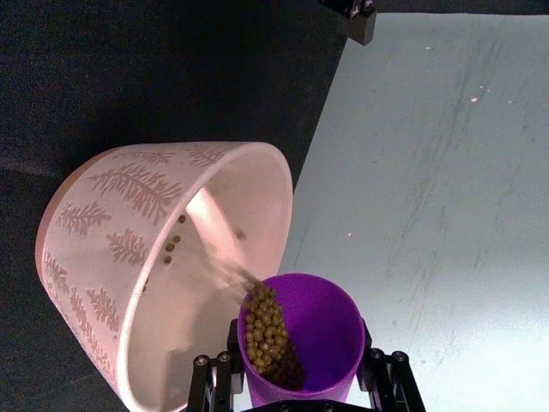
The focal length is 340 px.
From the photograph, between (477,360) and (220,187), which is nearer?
(220,187)

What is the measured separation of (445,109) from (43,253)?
2.340 ft

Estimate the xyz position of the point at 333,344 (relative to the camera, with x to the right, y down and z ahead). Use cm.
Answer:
(2.8, 6.5, 15.9)

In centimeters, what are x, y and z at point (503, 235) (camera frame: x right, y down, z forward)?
(41.8, 5.3, 61.0)

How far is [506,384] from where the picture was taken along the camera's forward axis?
58.6cm

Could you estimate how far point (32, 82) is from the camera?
0.133m

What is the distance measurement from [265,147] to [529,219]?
644 millimetres

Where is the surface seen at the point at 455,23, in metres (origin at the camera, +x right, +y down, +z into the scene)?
(0.366, -0.370, 0.676)

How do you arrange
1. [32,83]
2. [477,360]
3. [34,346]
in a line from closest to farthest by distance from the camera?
[32,83]
[34,346]
[477,360]

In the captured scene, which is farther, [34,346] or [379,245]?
[379,245]

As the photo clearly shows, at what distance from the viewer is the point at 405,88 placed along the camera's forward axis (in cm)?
69.5

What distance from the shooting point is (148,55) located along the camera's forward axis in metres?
0.177

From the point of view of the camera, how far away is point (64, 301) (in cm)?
13.6

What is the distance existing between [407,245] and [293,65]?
1.522 feet

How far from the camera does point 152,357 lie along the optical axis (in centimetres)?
17.3

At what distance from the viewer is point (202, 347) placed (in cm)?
19.7

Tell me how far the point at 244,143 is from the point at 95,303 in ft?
0.267

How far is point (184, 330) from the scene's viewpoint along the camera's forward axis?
20.2cm

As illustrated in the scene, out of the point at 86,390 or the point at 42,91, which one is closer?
the point at 42,91

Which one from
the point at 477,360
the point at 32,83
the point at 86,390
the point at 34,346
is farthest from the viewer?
the point at 477,360

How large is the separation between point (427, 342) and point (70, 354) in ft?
2.049

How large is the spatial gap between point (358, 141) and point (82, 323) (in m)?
0.668

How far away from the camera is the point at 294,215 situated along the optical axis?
0.748 m
